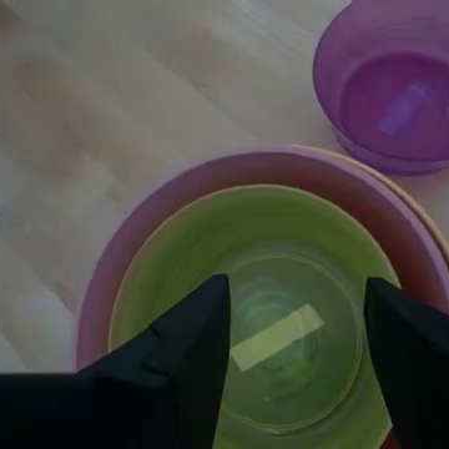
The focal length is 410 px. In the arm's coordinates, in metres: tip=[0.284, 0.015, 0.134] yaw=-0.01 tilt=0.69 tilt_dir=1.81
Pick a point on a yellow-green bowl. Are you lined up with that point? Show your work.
Yellow-green bowl: at (252, 306)
Spot straight below the gripper: (312, 319)
Error right in the picture ≈ -0.027 m
Error up in the picture ≈ 0.007 m
Picture right, in the arm's axes = (cos(yaw), sin(yaw)) = (cos(-0.01), sin(-0.01)) = (1.000, -0.010)
Picture up, in the arm's axes = (-sin(yaw), cos(yaw)) = (0.010, 1.000)
Move = error right × picture right + error up × picture up = -0.027 × (1.000, -0.010) + 0.007 × (0.010, 1.000) = (-0.027, 0.007) m
New position = tip + move = (0.284, 0.015) + (-0.027, 0.007) = (0.257, 0.022) m
Distance to move = √((-0.027)² + 0.007²) = 0.028 m
Lined up (within 0.02 m)? 0.028 ≥ 0.02, so no
